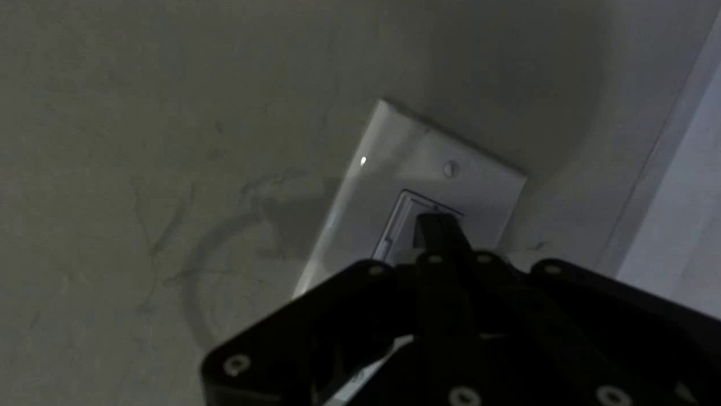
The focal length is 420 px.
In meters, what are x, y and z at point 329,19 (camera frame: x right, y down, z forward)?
(-0.012, -0.067, 0.154)

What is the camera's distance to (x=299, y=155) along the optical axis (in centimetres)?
15.8

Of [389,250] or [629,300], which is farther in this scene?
[389,250]

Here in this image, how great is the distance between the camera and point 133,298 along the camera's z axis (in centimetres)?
14.7

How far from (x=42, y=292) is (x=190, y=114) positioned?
0.247 feet

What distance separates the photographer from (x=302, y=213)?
16.2 centimetres

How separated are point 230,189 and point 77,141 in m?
0.05

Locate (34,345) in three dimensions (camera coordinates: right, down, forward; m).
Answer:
(-0.107, 0.047, 0.139)

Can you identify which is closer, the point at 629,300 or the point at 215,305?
the point at 629,300

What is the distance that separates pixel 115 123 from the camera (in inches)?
5.39

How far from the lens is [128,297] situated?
0.481 feet

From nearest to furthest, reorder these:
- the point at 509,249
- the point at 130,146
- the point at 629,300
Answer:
1. the point at 629,300
2. the point at 130,146
3. the point at 509,249

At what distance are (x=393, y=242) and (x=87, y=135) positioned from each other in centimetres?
11.4

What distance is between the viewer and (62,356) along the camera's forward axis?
142mm

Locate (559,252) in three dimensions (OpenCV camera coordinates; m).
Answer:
(0.103, 0.026, 0.216)

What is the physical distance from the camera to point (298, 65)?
15.3cm

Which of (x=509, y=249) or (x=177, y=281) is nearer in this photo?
(x=177, y=281)

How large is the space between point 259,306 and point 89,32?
0.11 metres

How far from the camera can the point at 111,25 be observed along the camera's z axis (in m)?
0.13

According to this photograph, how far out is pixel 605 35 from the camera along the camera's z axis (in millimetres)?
198

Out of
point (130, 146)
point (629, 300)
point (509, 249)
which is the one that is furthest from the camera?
point (509, 249)

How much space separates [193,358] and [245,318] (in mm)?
23

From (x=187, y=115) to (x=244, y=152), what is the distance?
22 millimetres
